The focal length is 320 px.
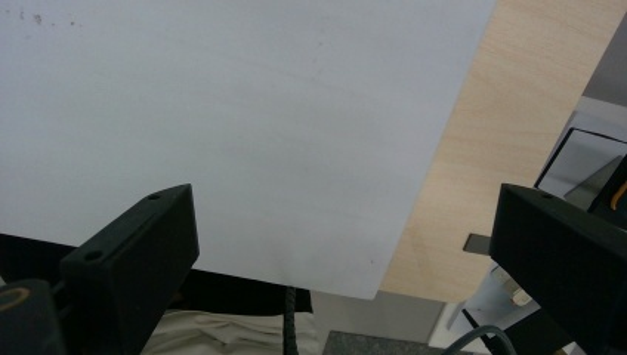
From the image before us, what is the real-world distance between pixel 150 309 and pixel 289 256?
0.278 m

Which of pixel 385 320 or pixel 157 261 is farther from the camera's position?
pixel 385 320

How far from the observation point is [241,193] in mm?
317

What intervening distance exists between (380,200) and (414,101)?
0.334 ft

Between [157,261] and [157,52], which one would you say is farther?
[157,52]

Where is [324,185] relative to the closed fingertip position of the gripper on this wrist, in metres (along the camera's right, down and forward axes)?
(0.003, 0.002, 0.206)

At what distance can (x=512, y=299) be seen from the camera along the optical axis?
1.325 meters

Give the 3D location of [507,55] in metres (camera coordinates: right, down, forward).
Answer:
(0.187, -0.117, 0.305)

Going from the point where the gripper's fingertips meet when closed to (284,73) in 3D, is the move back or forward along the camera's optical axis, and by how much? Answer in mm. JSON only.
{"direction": "forward", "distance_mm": 169}

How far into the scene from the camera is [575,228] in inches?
2.79

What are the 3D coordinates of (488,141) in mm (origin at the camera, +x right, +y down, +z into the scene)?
(184, -38, 335)

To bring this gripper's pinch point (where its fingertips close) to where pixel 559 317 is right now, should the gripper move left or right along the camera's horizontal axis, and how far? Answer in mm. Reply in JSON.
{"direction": "right", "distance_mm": 50}

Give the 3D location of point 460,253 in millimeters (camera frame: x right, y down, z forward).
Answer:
(176, 91, 382)

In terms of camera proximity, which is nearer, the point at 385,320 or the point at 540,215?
the point at 540,215

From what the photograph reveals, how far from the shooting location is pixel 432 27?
274mm

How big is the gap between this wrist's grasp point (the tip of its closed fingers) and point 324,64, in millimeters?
198

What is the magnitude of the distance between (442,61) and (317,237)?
206 mm

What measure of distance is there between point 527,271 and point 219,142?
264mm

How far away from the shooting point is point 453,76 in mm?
288

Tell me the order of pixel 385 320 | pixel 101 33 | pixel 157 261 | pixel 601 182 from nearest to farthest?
pixel 157 261 → pixel 101 33 → pixel 601 182 → pixel 385 320

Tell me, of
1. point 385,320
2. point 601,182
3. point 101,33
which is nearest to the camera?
point 101,33

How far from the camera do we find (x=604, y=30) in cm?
30.2

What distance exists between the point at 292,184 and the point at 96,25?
0.695 ft

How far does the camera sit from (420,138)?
30.7cm

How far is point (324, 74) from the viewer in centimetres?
28.3

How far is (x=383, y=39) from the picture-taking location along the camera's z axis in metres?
0.275

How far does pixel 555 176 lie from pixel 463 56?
1.187 metres
